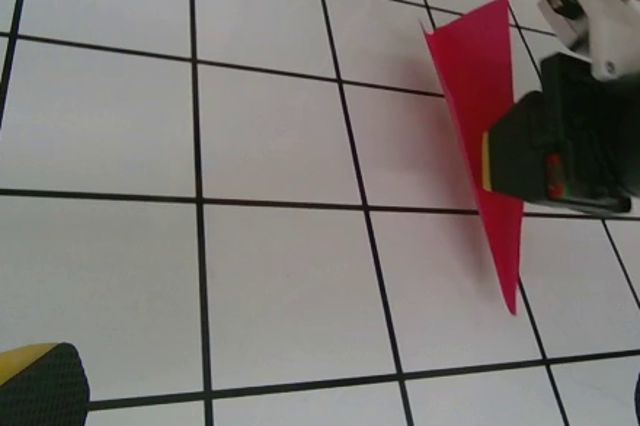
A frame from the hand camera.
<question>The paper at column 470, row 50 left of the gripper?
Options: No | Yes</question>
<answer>No</answer>
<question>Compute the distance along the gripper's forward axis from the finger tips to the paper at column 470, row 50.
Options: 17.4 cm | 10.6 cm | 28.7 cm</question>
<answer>28.7 cm</answer>
